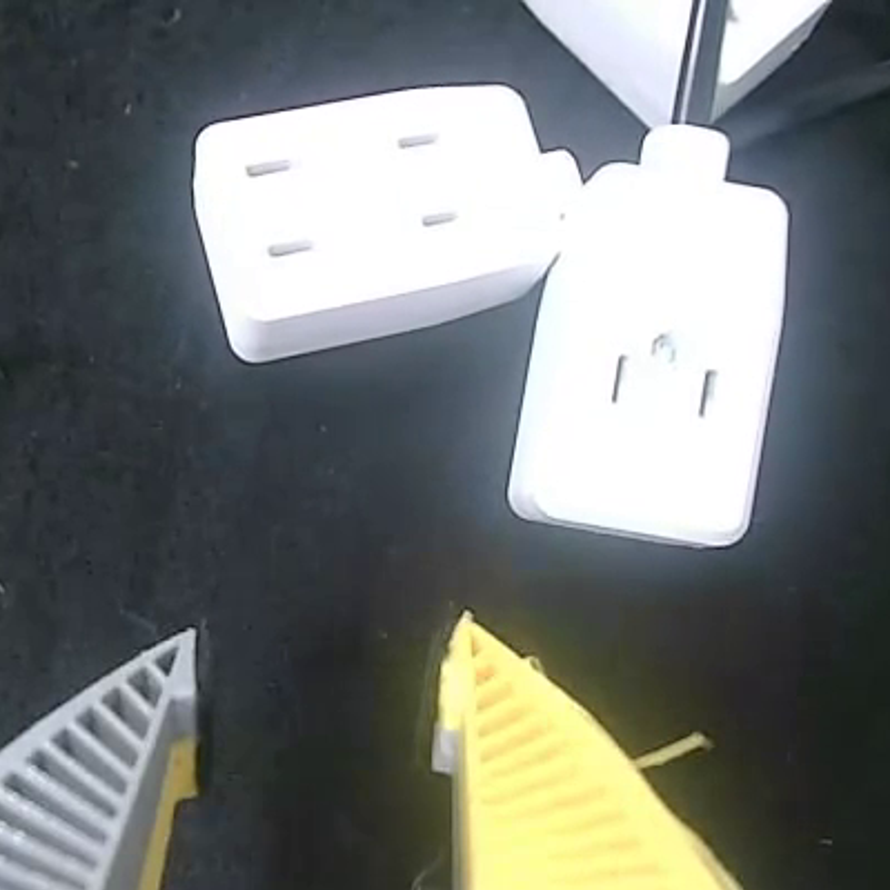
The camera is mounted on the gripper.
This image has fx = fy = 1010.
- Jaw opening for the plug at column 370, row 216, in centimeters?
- About 3.2 centimeters, judging by the image.
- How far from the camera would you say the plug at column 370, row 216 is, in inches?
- 5.4 inches, roughly.
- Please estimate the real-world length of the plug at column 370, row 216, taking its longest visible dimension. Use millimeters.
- About 52 millimeters.
